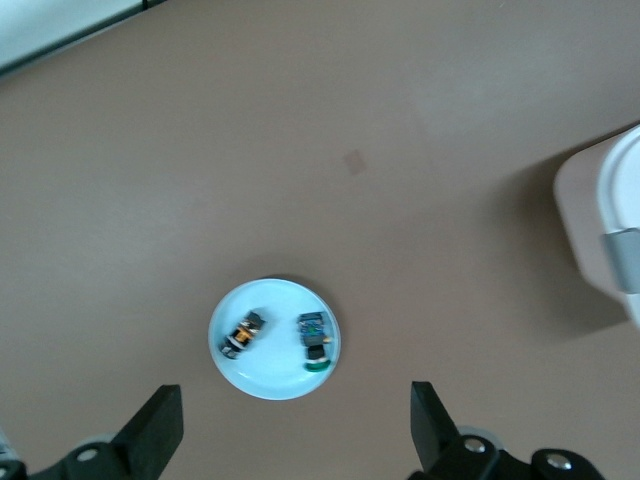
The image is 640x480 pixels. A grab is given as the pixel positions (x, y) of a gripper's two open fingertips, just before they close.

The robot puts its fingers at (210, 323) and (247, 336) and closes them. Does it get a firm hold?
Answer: No

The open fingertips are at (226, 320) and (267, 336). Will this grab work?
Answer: Yes

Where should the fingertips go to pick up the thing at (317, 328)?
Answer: [[229, 320], [265, 335]]

